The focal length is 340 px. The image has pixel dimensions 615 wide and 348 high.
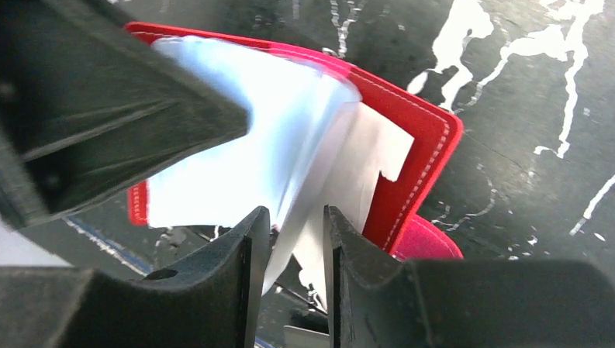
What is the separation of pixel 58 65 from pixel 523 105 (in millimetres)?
165

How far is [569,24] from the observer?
12.2cm

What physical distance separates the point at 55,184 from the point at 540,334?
0.126m

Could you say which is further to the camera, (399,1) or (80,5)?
(399,1)

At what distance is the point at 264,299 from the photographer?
0.796ft

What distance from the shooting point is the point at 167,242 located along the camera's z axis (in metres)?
0.252

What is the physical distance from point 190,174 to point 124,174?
0.040m

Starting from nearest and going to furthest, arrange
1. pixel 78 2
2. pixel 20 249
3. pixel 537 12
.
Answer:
1. pixel 78 2
2. pixel 537 12
3. pixel 20 249

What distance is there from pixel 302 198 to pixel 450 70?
0.279 feet

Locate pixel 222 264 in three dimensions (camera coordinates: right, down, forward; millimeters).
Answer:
(-20, 22, 81)

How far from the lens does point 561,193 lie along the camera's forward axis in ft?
0.477

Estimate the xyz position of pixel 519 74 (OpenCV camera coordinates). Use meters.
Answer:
(0.086, -0.040, 0.133)

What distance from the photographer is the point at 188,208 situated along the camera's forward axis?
6.50 inches

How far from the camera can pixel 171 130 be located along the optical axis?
0.406ft

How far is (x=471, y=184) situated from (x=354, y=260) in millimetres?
101

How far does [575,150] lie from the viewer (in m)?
0.137

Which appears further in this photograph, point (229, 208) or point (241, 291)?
point (229, 208)

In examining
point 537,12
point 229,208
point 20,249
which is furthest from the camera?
point 20,249

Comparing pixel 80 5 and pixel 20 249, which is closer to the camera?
pixel 80 5

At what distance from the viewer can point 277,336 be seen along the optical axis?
0.830 ft

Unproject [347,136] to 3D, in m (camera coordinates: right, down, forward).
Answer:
(0.017, -0.016, 0.146)

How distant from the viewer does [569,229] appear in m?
0.150

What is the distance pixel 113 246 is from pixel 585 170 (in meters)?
0.316
